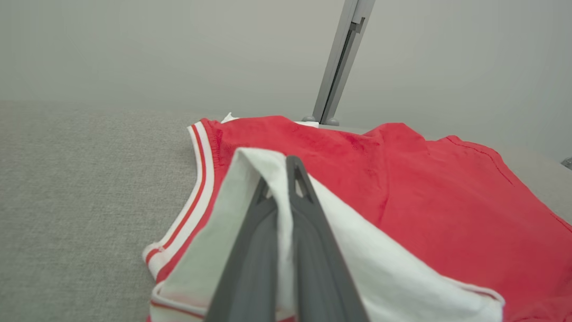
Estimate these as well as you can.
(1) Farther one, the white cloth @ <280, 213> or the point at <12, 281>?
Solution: The point at <12, 281>
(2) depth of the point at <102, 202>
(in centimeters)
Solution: 20.0 cm
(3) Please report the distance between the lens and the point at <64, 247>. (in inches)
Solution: 6.6 in
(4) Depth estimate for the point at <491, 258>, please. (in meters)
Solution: 0.221 m
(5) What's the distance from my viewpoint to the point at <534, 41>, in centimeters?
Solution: 64.5 cm
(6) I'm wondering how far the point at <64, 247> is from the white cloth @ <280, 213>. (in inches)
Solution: 6.8 in
